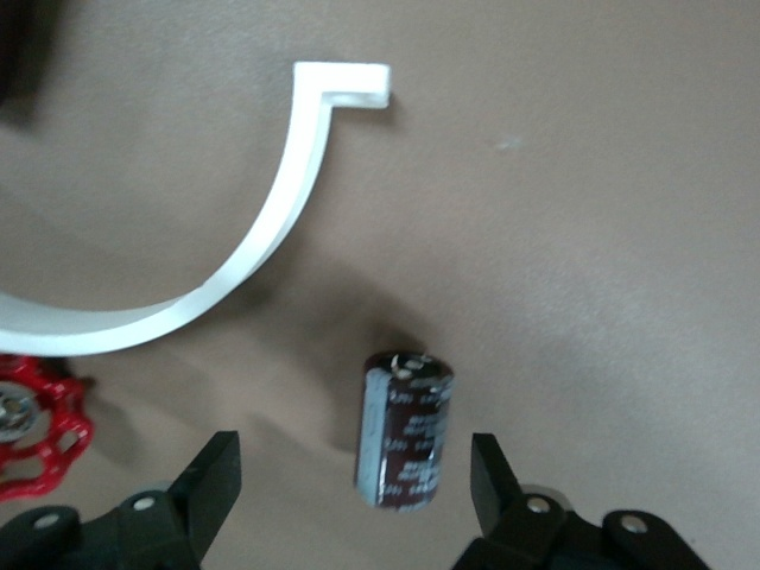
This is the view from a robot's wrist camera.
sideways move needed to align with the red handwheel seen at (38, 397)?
4.1in left.

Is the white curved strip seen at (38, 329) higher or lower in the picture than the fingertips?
Higher.

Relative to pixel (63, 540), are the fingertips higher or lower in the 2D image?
Higher.

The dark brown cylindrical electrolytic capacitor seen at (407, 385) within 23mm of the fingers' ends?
No.

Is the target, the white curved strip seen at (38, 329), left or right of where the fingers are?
Left.

